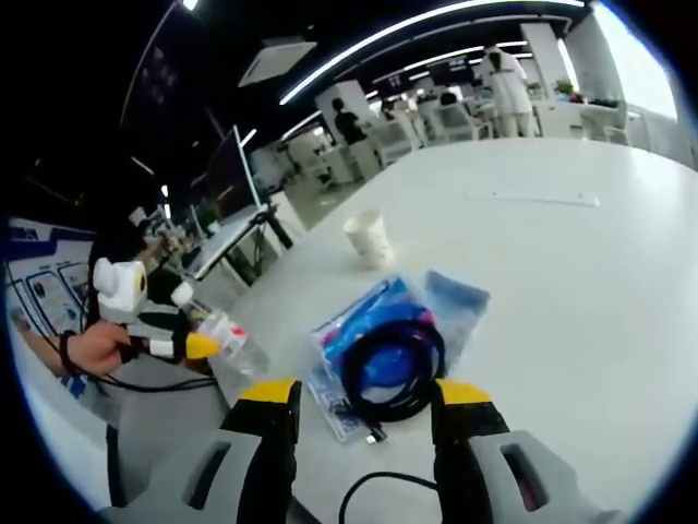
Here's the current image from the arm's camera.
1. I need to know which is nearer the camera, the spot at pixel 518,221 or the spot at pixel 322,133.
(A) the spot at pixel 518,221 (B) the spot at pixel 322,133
(A)
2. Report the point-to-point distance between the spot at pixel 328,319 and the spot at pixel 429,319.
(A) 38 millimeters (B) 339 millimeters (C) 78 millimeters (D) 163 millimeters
(D)
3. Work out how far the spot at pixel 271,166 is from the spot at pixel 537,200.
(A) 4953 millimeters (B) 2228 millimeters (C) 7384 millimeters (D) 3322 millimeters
(A)
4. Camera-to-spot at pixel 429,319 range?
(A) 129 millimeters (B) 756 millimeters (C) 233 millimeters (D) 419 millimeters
(C)
